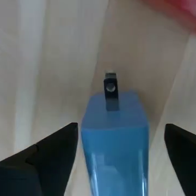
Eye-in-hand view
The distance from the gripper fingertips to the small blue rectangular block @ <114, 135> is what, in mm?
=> 38 mm
